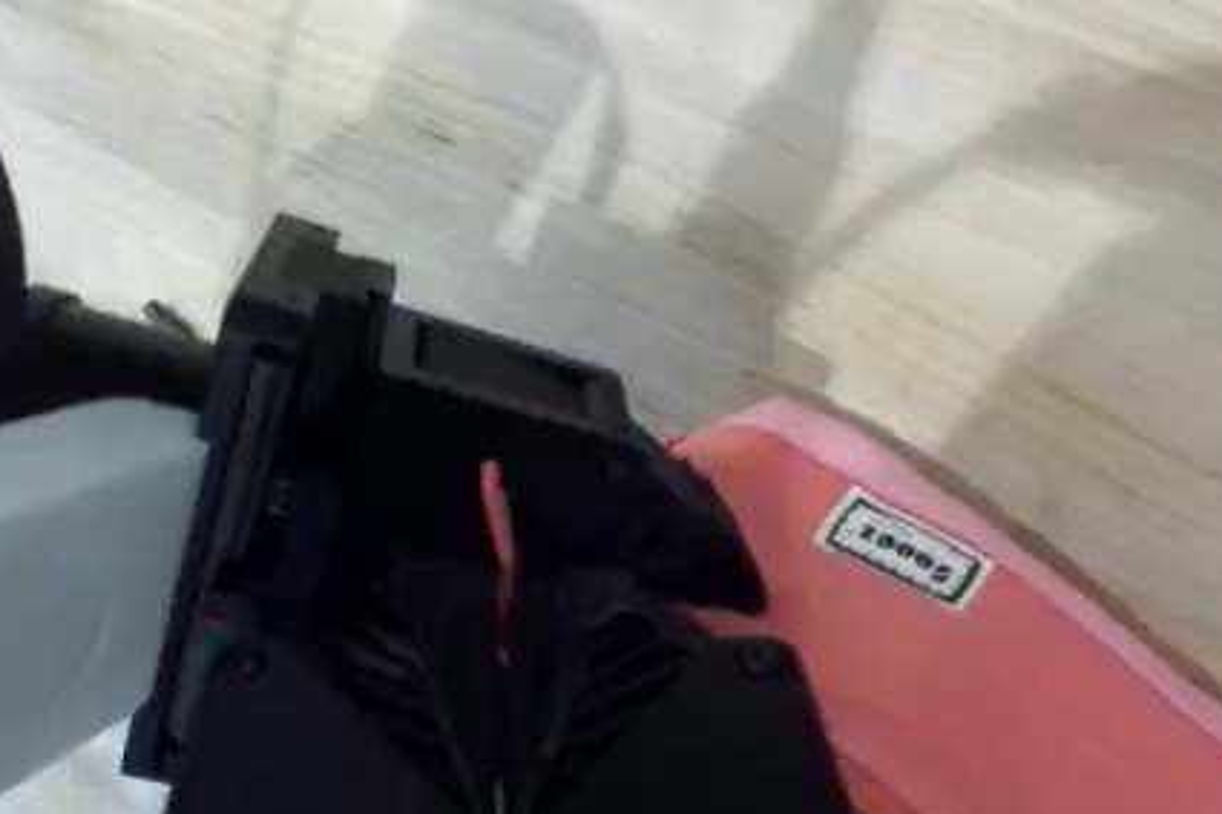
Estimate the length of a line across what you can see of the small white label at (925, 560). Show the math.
Actual span ≈ 3.8 cm
Opposite edges: (828, 512), (980, 588)
Span in the image = √((980 - 828)² + (588 - 512)²) = 170 px
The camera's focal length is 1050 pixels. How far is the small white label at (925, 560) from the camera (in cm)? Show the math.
Depth = focal length · actual span / span in the image = 1050 · 3.8 / 170 = 23.5 cm
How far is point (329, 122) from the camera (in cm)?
34.2
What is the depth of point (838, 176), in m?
0.278
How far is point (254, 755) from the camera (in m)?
0.149
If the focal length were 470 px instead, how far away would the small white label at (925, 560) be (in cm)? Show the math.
Depth = focal length · actual span / span in the image = 470 · 3.8 / 170 = 10.5 cm
